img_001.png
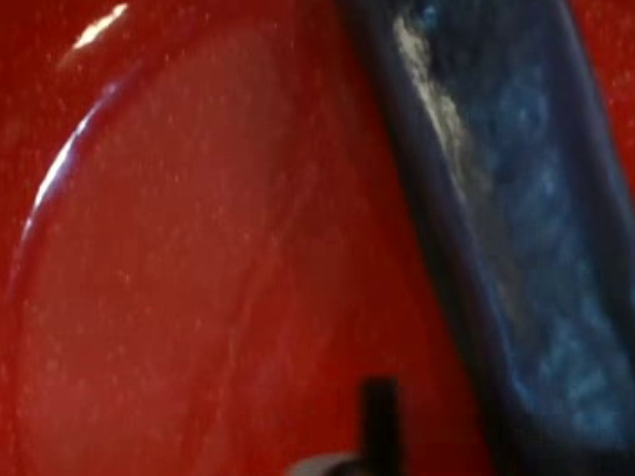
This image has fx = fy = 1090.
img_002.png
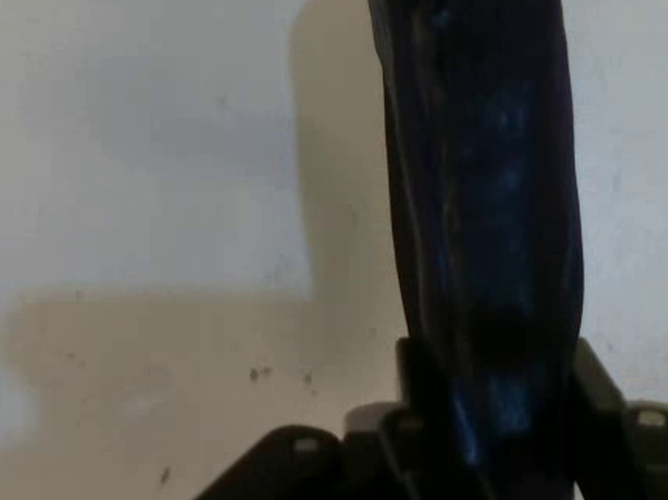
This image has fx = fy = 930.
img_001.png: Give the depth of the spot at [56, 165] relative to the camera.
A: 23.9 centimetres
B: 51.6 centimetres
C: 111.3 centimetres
A: 23.9 centimetres
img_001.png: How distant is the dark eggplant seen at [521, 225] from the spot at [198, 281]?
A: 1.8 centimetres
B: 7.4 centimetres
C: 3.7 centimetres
B: 7.4 centimetres
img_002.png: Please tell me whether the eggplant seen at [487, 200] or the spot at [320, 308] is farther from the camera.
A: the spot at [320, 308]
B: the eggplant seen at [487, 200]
A: the spot at [320, 308]
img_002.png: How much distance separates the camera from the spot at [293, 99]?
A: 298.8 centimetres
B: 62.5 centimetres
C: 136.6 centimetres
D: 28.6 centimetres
D: 28.6 centimetres
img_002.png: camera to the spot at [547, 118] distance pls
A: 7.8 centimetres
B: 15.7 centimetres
B: 15.7 centimetres
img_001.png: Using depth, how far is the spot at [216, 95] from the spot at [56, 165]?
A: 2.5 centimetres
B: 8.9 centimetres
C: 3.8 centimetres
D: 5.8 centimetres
C: 3.8 centimetres
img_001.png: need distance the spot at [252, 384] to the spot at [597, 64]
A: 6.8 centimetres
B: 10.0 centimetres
B: 10.0 centimetres
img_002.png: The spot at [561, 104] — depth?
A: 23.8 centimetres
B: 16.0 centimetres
B: 16.0 centimetres
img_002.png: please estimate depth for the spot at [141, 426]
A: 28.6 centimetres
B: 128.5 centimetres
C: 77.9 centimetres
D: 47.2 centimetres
A: 28.6 centimetres
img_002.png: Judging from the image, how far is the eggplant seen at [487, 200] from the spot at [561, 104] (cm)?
2.1 centimetres
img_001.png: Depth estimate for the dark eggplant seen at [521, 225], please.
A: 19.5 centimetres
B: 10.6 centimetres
A: 19.5 centimetres
